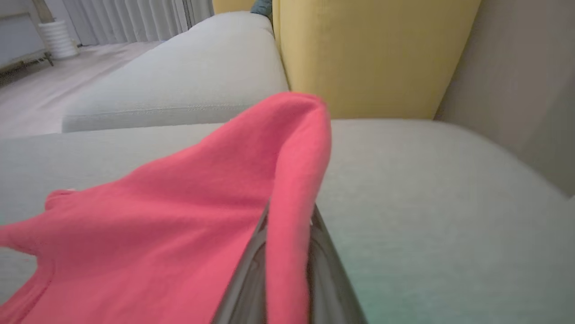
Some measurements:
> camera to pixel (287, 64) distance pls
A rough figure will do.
72 centimetres
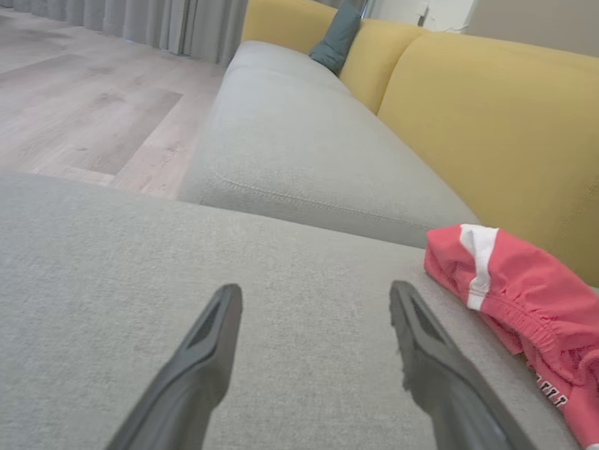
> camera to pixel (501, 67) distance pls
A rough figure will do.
87 centimetres
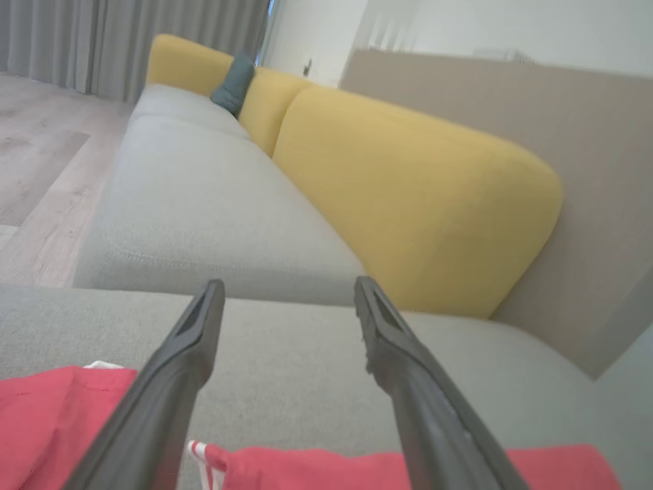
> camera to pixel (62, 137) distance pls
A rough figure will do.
167 centimetres
